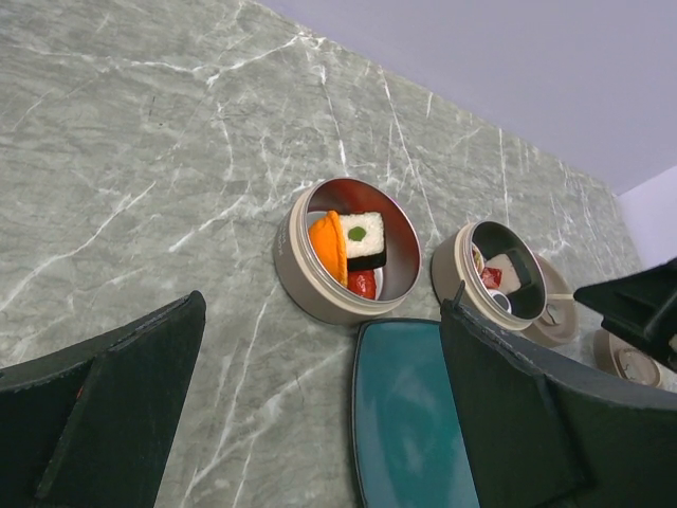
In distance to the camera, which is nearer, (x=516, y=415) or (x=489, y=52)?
(x=516, y=415)

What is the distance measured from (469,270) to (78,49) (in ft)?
1.230

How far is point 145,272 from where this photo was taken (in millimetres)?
277

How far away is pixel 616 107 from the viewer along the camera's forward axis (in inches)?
25.66

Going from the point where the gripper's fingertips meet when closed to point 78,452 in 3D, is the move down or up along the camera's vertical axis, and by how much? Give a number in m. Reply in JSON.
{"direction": "down", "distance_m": 0.021}

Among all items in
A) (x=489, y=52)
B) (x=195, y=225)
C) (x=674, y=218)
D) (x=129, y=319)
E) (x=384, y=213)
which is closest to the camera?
(x=129, y=319)

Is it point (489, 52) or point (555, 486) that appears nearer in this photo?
point (555, 486)

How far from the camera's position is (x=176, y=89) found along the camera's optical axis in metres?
0.357

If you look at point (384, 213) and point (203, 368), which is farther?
point (384, 213)

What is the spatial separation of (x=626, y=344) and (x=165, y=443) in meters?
0.605

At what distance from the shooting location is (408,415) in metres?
0.320

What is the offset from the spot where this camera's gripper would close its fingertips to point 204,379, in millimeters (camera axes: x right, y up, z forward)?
(-80, -62, 118)

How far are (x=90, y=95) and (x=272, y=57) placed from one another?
0.657ft

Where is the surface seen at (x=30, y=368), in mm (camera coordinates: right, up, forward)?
(-61, -22, 82)

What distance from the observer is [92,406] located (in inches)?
3.34

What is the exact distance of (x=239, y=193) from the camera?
34.5cm

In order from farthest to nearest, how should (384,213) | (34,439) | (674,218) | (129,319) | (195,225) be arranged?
(674,218)
(384,213)
(195,225)
(129,319)
(34,439)

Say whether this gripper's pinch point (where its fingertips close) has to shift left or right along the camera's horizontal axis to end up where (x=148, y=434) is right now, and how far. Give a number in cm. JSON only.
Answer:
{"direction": "left", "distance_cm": 4.4}

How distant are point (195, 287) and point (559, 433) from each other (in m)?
0.262

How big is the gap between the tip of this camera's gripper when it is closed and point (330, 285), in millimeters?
143

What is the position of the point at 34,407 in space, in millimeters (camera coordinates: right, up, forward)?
(-51, -26, 69)

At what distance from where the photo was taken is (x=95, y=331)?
0.247 m

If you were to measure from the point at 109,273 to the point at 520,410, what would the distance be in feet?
0.853

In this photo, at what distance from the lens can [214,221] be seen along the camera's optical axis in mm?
321

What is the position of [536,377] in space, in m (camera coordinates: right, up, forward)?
(0.038, -0.023, 0.078)

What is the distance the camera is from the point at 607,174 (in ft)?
2.611

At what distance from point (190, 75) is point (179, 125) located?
0.206 ft
